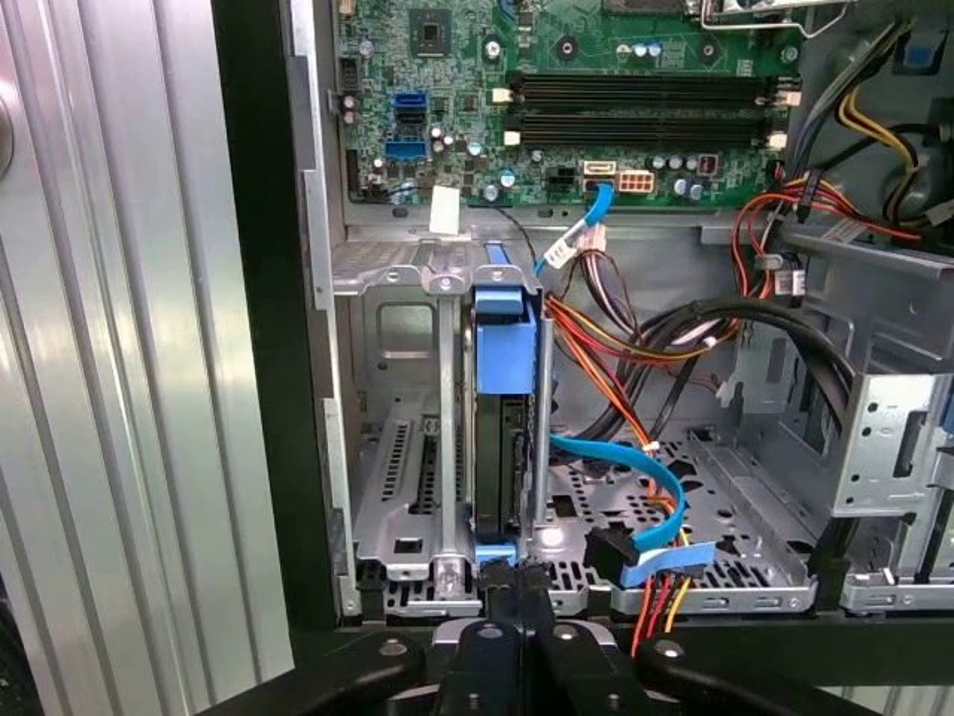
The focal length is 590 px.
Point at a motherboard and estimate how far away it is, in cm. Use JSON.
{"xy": [515, 103], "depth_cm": 30.8}
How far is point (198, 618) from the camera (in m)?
0.449
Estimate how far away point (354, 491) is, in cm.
30.2
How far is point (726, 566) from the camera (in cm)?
27.1
